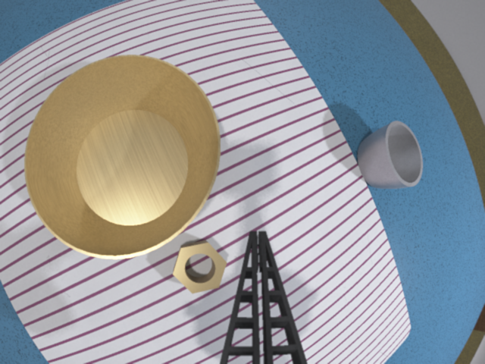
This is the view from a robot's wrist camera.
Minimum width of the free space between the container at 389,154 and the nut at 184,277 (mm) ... 152
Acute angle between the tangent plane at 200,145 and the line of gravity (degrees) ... 19
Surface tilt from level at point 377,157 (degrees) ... 87
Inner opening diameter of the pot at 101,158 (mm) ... 116
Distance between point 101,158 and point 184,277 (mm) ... 103
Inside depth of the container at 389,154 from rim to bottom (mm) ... 40
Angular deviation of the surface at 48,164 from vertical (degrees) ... 16
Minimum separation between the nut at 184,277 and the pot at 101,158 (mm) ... 17
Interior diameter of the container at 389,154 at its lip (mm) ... 57
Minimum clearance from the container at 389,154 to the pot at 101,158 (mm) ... 143
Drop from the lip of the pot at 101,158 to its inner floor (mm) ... 49
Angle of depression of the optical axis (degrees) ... 72
